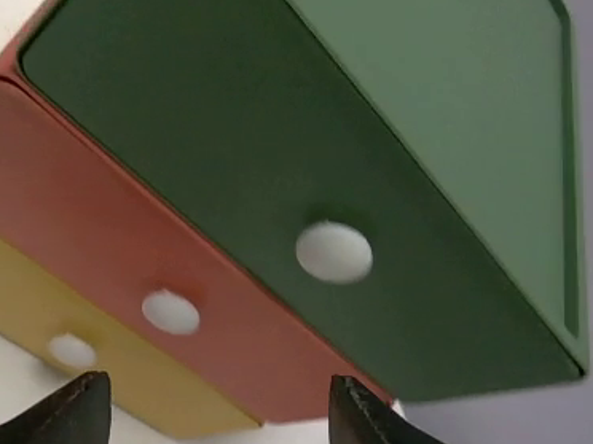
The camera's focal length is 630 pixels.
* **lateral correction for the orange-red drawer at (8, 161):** left
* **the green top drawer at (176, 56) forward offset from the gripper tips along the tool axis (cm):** 6
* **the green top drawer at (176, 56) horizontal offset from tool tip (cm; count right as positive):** -1
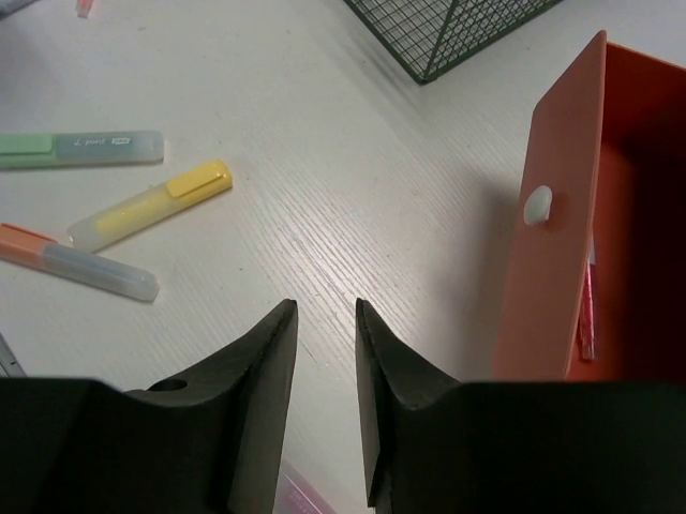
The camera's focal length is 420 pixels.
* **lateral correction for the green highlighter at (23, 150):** left
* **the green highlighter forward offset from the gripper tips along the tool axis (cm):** 17
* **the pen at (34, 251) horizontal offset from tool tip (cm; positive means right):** -20
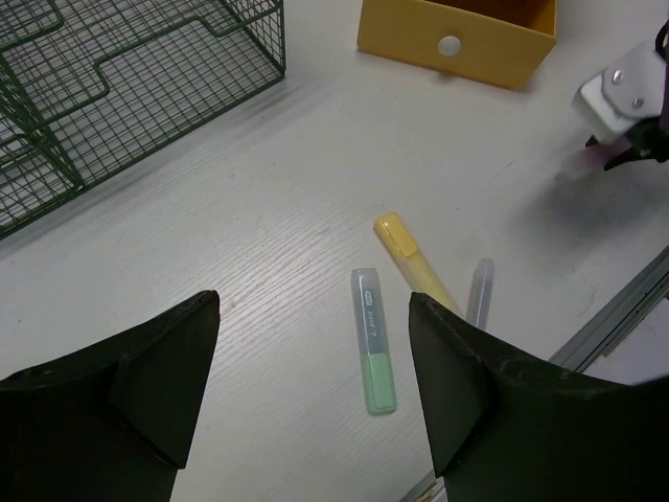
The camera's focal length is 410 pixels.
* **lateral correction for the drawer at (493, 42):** right
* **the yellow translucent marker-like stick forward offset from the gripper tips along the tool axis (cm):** 15
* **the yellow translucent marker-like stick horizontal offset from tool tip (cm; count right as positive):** 7
